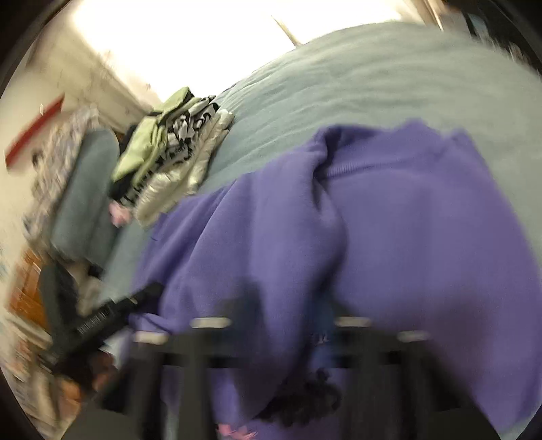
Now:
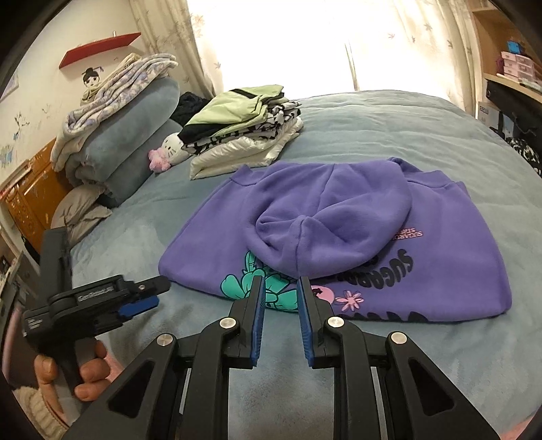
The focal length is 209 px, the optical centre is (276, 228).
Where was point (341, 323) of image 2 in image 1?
on the gripper
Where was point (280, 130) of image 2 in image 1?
[194, 144]
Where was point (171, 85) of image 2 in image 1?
[102, 134]
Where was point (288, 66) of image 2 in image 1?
[214, 53]
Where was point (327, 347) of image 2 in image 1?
on the gripper
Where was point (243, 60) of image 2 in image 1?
[168, 69]
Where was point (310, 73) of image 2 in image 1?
[240, 50]
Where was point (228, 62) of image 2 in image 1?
[156, 79]
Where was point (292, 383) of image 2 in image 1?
out of view
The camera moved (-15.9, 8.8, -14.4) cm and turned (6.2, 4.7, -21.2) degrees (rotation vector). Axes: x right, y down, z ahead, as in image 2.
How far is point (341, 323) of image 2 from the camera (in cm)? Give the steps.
Match in image 1: it moves with the camera, so can't triangulate
Depth: about 7.3 cm
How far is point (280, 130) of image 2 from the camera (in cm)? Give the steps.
Match in image 1: (194, 144)
Lens distortion: too large to triangulate
Depth: about 58.6 cm
